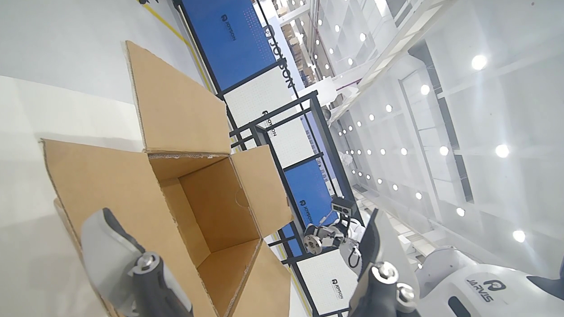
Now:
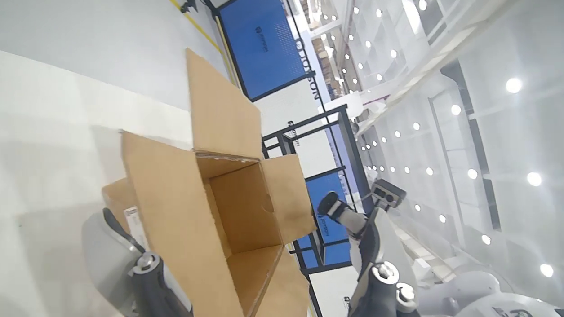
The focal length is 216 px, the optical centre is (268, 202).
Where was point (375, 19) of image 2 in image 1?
[342, 3]
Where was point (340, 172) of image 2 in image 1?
[318, 159]
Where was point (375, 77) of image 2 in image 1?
[346, 62]
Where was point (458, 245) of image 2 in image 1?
[434, 219]
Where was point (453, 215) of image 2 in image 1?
[428, 191]
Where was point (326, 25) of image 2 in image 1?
[294, 11]
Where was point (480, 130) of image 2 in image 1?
[449, 108]
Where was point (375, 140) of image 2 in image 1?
[351, 124]
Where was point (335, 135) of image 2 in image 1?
[311, 122]
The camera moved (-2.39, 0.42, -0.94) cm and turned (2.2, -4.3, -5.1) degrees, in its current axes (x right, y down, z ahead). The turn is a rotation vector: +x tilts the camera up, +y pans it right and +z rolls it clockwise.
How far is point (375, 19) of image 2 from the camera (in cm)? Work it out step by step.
Same point in image 1: (342, 3)
Lens distortion: too large to triangulate
Depth ≈ 459.4 cm
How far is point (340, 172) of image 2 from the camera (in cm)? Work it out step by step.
Same point in image 1: (318, 159)
Lens distortion: small
Corrected for the turn = (318, 159) rotated by (-2.2, 4.3, 5.1) degrees = (338, 172)
Parallax in x = 338 - 340 = -2 px, too small to triangulate
Depth ≈ 311.0 cm
